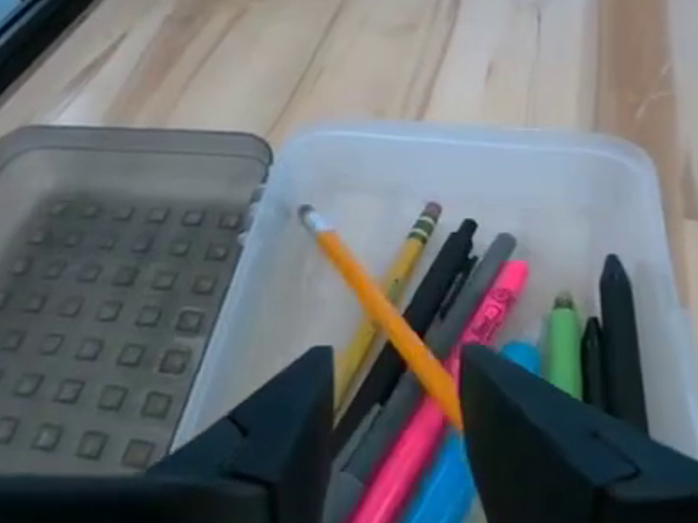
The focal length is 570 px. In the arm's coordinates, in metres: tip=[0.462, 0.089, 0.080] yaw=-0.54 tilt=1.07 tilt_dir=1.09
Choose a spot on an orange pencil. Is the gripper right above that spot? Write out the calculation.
Orange pencil: at (379, 314)
Going straight down, the gripper lands at: (409, 493)
Error right in the picture ~ -0.006 m
Error up in the picture ~ 0.059 m
Picture right, in the arm's axes = (cos(yaw), sin(yaw)) = (cos(-0.54), sin(-0.54)) = (0.858, -0.514)
Picture up, in the arm's axes = (-sin(yaw), cos(yaw)) = (0.514, 0.858)
Move = error right * picture right + error up * picture up = -0.006 * (0.858, -0.514) + 0.059 * (0.514, 0.858) = (0.025, 0.054) m
Target = tip + move = (0.462, 0.089) + (0.025, 0.054) = (0.487, 0.143) m
Length of the move = sqrt(0.025**2 + 0.054**2) = 0.060 m
Lined up (within 0.02 m)? 0.060 >= 0.02, so no
